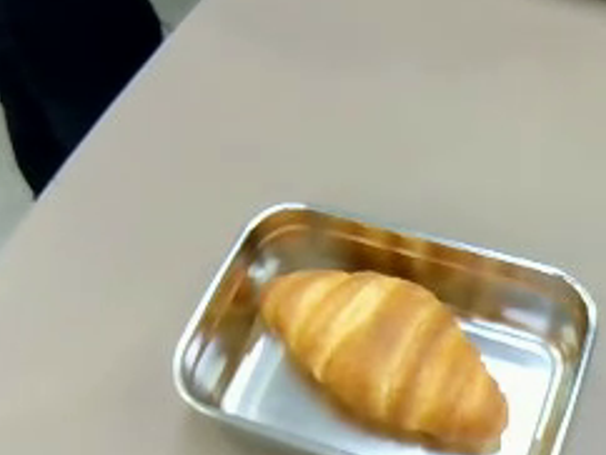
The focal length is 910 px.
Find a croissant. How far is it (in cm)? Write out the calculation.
Location: (374, 336)
Edge pixels: (306, 271), (487, 451)
Size in pixels = sqrt((487 - 306)^2 + (451 - 271)^2) = 255 px
Actual size: about 13.0 cm
Depth = focal length * actual size / size in pixels = 910 * 13.0 / 255 = 46.4 cm
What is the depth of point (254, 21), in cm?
61.5
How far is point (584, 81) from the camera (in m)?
0.58
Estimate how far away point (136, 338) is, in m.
0.49
